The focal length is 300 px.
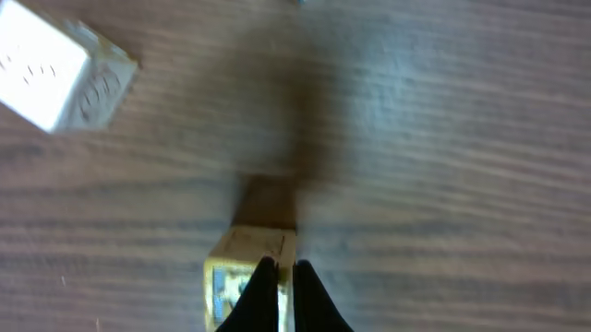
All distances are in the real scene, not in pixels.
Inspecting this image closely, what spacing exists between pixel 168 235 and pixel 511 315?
5.99 inches

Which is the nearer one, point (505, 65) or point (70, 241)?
point (505, 65)

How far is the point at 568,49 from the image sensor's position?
107mm

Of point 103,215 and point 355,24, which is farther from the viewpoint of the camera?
point 103,215

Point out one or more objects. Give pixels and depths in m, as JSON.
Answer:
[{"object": "white cube", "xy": [55, 78], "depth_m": 0.093}]

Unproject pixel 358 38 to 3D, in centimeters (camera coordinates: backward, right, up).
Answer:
(-11.2, 2.5, 4.7)

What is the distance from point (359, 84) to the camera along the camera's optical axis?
0.115m

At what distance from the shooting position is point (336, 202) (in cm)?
12.4

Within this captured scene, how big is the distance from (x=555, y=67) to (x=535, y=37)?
0.014 metres

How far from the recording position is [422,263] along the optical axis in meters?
0.126

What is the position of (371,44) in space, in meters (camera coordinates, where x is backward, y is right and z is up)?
(-0.112, 0.029, 0.045)

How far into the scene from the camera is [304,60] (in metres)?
0.115

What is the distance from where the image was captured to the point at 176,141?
12.4 cm

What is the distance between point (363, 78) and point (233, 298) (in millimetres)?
92

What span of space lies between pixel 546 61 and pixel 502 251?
0.246ft

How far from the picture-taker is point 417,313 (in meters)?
0.130

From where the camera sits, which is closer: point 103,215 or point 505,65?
point 505,65

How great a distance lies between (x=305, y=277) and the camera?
7.8 centimetres
